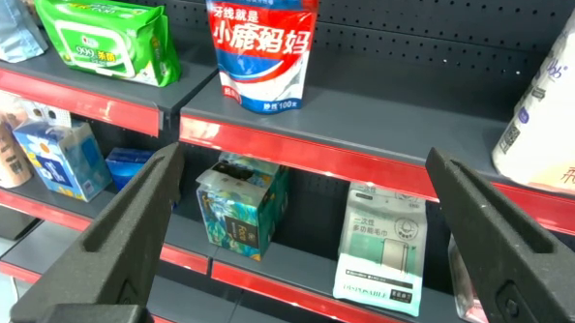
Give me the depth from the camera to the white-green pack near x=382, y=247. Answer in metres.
It's about 0.652 m away.
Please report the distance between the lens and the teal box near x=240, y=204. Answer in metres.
0.573 m.
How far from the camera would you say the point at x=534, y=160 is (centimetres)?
Roughly 35.0 cm from the viewpoint.
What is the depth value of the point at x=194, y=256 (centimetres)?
The depth is 66.8 cm.
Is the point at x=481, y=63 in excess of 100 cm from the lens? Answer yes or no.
no
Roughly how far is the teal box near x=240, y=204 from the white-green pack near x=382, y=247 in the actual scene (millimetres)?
Around 305 mm, point to point.
